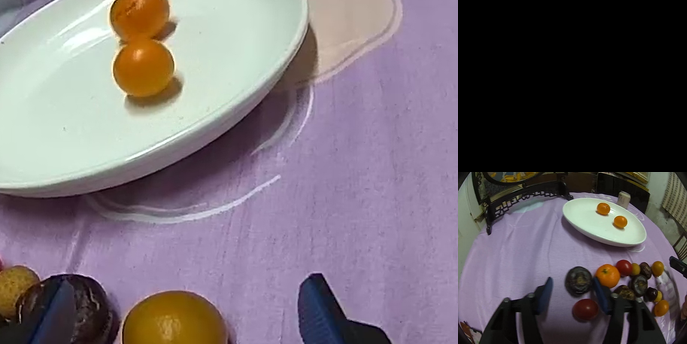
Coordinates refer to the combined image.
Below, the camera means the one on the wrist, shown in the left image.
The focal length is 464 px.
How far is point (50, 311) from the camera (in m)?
0.10
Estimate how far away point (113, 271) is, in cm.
20.5
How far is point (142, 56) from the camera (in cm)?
25.3
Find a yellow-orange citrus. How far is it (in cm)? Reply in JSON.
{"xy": [174, 343], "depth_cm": 14.2}
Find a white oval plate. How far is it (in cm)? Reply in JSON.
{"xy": [16, 136], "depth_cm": 29.7}
